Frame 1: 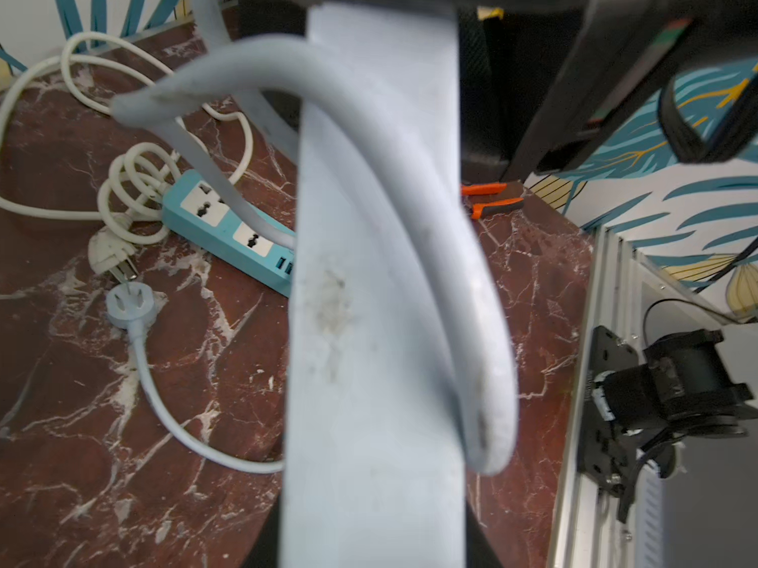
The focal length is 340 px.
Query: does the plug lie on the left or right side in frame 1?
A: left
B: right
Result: A: left
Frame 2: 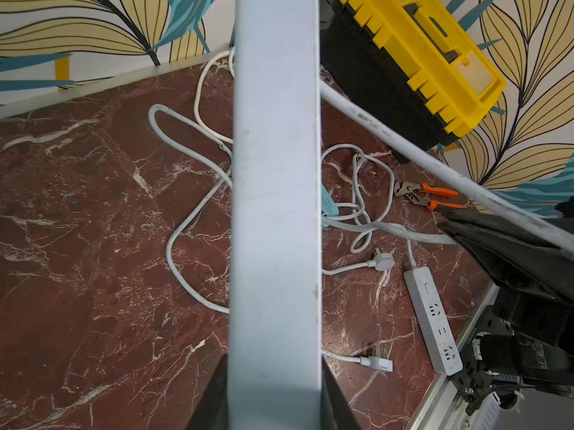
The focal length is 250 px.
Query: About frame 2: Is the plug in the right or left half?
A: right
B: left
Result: A: right
